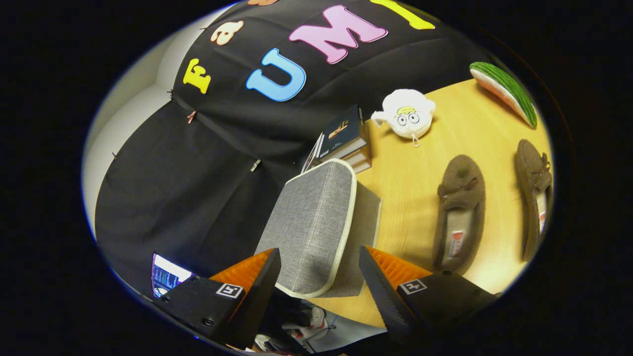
[INFO] camera-to-grey fabric storage box located at (367, 217) distance (cm): 32
[INFO] the spot at pixel (314, 185) depth (from camera) (cm): 29
[INFO] viewer distance to the wooden table located at (410, 193) (cm): 33
[INFO] the white plush toy located at (408, 116) depth from viewpoint (cm): 35
[INFO] depth of the spot at pixel (345, 256) (cm): 25
[INFO] the spot at pixel (260, 155)-the spot at pixel (314, 264) closer to camera: spot at pixel (314, 264)
